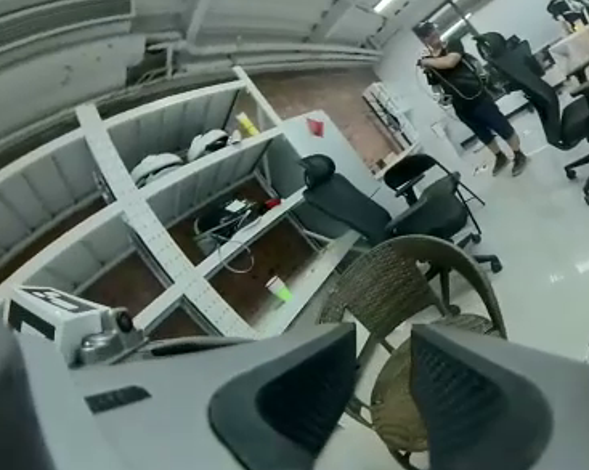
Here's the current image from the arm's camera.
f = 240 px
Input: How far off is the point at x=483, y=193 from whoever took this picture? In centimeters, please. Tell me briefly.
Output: 173 centimetres, roughly.
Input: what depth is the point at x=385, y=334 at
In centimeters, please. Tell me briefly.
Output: The depth is 75 centimetres.
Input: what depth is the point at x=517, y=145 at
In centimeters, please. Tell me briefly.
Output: The point at x=517, y=145 sits about 140 centimetres away.
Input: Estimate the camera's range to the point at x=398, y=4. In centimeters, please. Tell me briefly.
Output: I'd say 282 centimetres.
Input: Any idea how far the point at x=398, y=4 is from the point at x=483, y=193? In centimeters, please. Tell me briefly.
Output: Just about 382 centimetres.
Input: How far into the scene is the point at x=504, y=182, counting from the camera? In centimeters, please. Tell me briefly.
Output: Its depth is about 155 centimetres.
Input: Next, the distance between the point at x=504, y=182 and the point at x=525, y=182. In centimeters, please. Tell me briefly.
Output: It comes to 27 centimetres.
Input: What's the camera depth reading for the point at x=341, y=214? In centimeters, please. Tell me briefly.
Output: About 122 centimetres.
